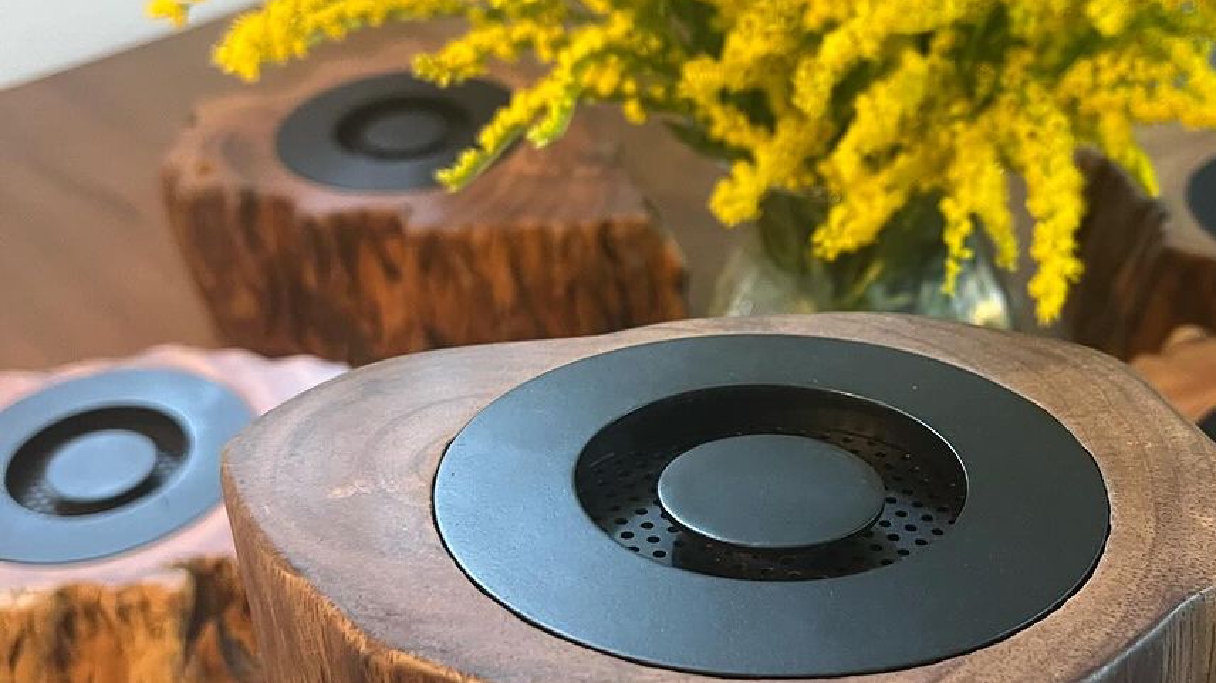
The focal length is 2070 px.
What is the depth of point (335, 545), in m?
0.37
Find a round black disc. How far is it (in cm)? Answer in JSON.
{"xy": [773, 520], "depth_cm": 38.0}
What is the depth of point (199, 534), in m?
0.49
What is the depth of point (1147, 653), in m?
0.34
